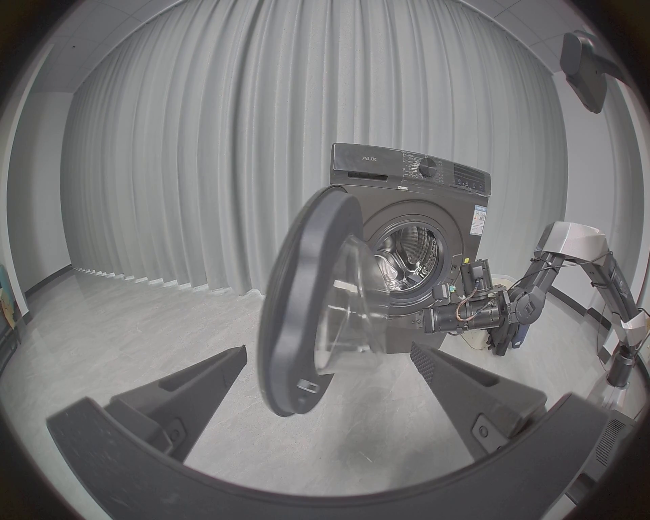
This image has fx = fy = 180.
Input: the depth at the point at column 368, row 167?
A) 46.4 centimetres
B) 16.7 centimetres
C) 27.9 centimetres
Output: A) 46.4 centimetres
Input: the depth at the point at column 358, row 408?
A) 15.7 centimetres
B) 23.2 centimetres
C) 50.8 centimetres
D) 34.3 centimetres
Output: C) 50.8 centimetres
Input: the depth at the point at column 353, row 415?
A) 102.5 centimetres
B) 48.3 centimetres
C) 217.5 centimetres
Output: B) 48.3 centimetres
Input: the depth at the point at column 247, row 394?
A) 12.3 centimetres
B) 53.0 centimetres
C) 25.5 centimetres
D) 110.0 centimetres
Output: B) 53.0 centimetres
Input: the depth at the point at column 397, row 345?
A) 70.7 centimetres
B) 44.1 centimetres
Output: A) 70.7 centimetres
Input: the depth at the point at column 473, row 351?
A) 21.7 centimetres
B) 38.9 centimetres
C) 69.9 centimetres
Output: C) 69.9 centimetres
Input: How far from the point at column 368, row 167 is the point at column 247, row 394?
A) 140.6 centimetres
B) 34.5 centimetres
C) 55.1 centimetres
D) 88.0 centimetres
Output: D) 88.0 centimetres
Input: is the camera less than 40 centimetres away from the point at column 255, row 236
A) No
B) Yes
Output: A) No
